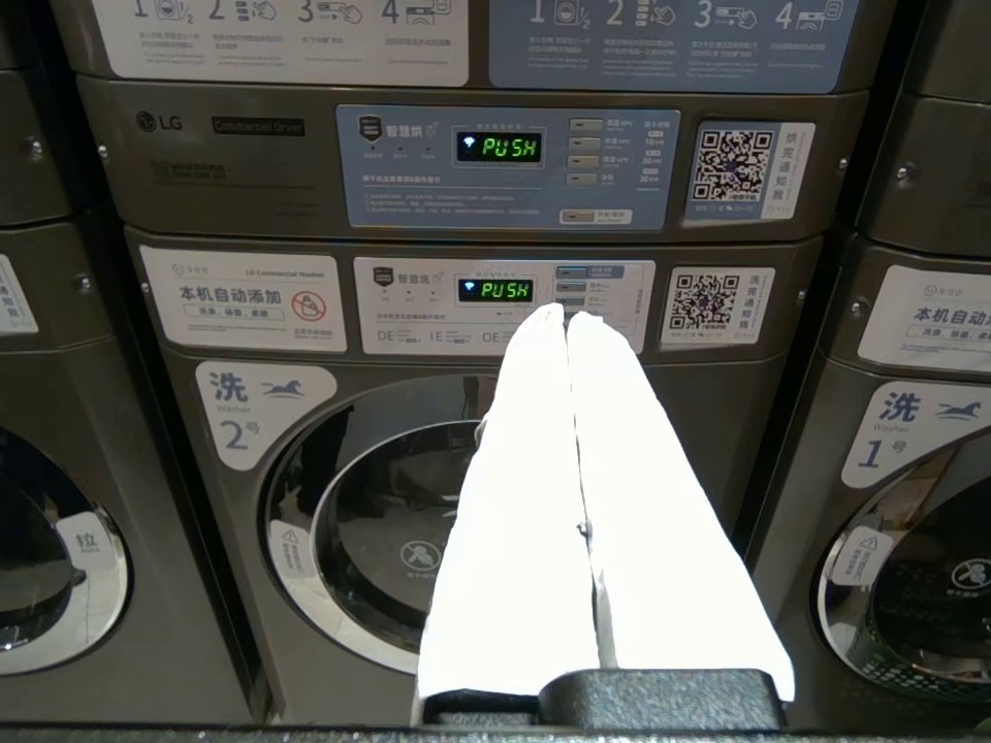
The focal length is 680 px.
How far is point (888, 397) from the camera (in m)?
0.707
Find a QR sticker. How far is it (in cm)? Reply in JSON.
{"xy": [730, 158], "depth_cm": 58.4}
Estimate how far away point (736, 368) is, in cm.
71.7
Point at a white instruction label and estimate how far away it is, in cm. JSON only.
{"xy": [954, 321], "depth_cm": 65.1}
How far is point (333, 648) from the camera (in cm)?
97.1
